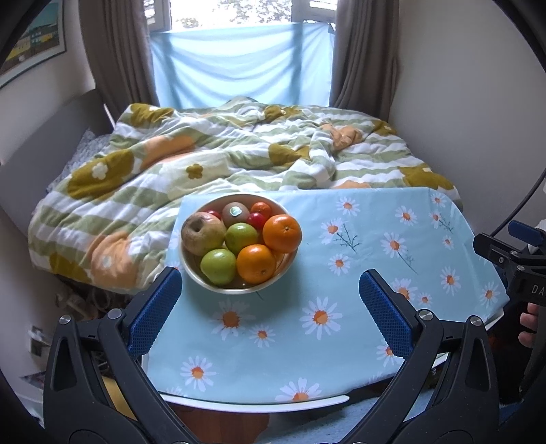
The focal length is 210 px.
As the crow flies, the fruit near <281, 232> to the wrinkled brown apple near <203, 232> is 11.5 cm.
The width across the fruit near <281, 232> works out to 5.7 cm.
Measured from the camera, the fruit near <281, 232> is 29.1 cm away.
